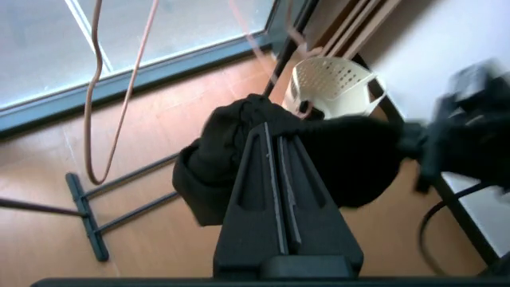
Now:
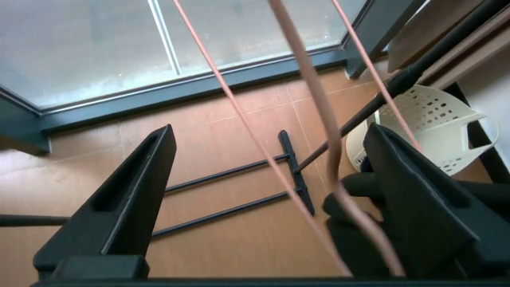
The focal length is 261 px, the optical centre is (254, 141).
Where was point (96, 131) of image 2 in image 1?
[37, 135]
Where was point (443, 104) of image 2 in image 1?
[349, 71]
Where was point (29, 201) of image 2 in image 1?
out of view
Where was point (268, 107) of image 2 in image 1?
[208, 92]
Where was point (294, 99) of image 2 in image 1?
[231, 82]
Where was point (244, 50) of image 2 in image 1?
[177, 43]
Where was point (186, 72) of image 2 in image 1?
[124, 66]
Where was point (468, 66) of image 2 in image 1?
[363, 39]
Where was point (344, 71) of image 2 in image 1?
[271, 53]
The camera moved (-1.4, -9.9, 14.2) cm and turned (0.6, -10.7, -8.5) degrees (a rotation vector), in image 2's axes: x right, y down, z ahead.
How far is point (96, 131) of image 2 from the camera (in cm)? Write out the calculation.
In image 1: (37, 135)
Lens distortion: small
With the camera's turn undone = (37, 135) rotated by (-0.6, 10.7, 8.5) degrees = (112, 113)
Parallax in y = 113 - 131 = -18 px
Pixels from centre = 113 - 141 = -28 px
Depth = (focal length * move down - pixels from centre * move ahead) / parallax = (261 * (-9.9) - (-28) * 14.2) / (-18) = (-2583.9 - (-397.6)) / (-18) = -2186.3 / (-18) = 121.5 cm
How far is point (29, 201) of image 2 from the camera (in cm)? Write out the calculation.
In image 1: out of view, so can't triangulate
Depth ≈ 106.0 cm
